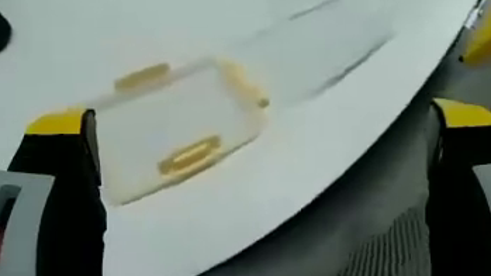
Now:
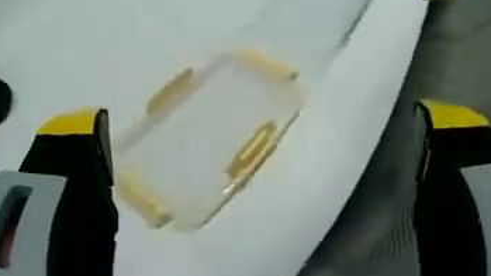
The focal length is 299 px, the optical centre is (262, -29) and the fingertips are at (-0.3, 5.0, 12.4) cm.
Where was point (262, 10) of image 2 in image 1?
[262, 30]
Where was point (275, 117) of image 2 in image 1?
[223, 135]
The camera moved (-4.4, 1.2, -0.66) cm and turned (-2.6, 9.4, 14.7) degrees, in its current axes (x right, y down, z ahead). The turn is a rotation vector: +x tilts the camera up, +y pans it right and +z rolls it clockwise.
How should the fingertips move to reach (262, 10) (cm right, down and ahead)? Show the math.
Match in image 1: (262, 30)
Lens distortion: small
With the camera's turn undone = (262, 30) rotated by (2.6, -9.4, -14.7) degrees = (227, 21)
Shift in x = 227 - 262 = -35 px
Pixels from centre = 227 - 262 = -35 px
Depth = (focal length * move right - pixels from centre * move ahead) / shift = (299 * (-4.4) - (-35) * (-0.66)) / (-35) = (-1315.6 - 23.1) / (-35) = -1338.7 / (-35) = 38.2 cm
Right of the camera = (x - centre x) * depth / focal length = (262 - 262) * 38.2 / 299 = 0.0 cm
Down from the camera = (y - centre y) * depth / focal length = (10 - (-29)) * 38.2 / 299 = 5.0 cm
From the fingertips = (right, down, depth) - fingertips = (0.0, 5.0, 38.2) - (-0.3, 5.0, 12.4) = (0.3, 0.0, 25.8) cm
Between the fingers? no
